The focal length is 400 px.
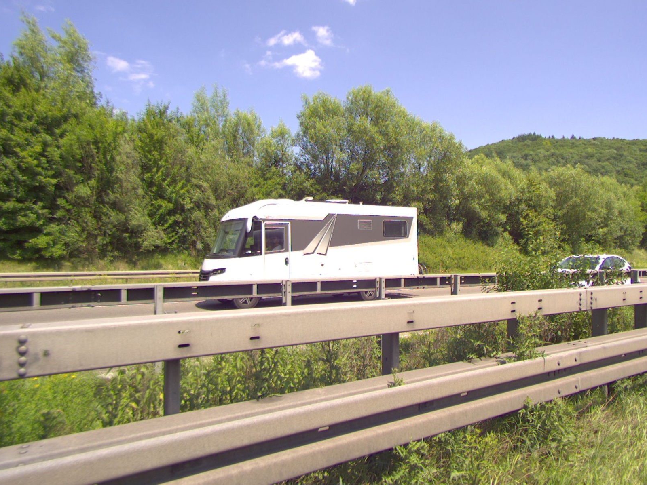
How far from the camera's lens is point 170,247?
22662 mm

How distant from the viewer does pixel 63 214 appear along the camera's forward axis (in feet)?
64.2

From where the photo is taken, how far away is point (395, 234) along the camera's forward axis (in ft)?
43.0

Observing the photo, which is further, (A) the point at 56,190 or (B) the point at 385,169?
(B) the point at 385,169

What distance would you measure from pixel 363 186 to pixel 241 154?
464 inches

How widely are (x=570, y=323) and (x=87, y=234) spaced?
74.8 ft

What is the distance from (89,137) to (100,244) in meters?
5.37

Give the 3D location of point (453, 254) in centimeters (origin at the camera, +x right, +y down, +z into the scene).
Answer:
(1028, 92, 3137)

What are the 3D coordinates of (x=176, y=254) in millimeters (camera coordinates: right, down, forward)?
(-8106, 660, 22116)

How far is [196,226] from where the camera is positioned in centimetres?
2378

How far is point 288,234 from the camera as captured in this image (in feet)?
36.9

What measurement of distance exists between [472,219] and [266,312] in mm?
32302

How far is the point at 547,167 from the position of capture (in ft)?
144

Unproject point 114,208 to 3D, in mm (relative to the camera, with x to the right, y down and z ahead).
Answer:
(-10863, -1683, 20942)

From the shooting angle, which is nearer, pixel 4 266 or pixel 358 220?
pixel 358 220

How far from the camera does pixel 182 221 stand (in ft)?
75.8

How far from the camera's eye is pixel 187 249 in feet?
74.2

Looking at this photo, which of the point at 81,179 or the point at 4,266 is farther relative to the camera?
the point at 81,179

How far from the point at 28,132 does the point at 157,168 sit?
18.7ft

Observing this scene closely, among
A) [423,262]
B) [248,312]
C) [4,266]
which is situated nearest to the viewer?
[248,312]

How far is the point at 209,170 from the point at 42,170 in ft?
26.0

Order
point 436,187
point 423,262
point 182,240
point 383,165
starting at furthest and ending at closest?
point 436,187, point 383,165, point 182,240, point 423,262

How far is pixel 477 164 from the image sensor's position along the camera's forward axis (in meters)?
37.2
